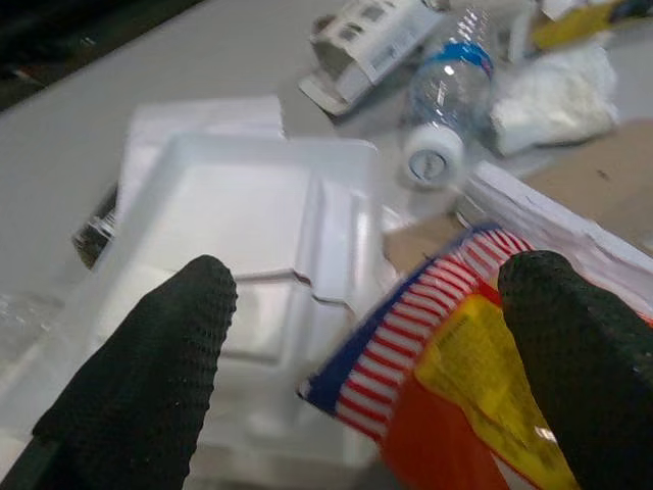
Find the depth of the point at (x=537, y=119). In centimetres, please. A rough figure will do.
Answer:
23 cm
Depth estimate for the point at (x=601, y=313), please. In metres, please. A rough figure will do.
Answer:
0.07 m
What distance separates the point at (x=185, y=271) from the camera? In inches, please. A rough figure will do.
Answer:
4 in
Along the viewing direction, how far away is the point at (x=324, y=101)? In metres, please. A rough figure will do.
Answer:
0.31 m
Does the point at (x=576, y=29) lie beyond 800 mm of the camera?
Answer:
no
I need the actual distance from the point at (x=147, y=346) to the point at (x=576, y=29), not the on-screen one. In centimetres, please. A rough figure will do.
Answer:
37 cm
